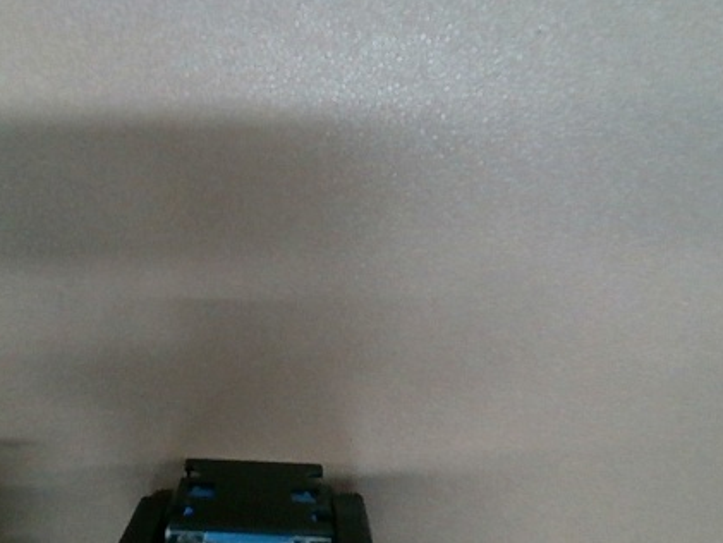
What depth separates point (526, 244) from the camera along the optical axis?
15.1cm

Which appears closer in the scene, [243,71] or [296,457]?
[243,71]

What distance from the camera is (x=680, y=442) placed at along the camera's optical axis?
0.167m

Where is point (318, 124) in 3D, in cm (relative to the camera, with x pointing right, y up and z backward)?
(-0.9, 3.0, -13.8)

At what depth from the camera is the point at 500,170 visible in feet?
0.479

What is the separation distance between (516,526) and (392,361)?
5.4cm

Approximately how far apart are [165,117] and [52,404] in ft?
0.227

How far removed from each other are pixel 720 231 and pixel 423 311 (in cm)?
6.9

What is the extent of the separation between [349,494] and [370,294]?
49 mm

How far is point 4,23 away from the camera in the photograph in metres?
0.125

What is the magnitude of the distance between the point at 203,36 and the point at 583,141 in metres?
0.082

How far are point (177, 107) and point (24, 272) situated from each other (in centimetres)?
4.8

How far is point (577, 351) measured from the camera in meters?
0.158

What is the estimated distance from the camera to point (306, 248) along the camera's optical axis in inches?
5.66

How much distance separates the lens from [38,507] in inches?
5.83

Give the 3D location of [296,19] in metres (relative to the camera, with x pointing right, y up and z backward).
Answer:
(-0.013, 0.050, -0.133)

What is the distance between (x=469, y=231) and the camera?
0.486ft

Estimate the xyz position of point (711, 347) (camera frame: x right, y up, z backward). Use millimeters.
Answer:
(81, -18, -162)

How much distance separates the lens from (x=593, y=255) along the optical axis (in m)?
0.153
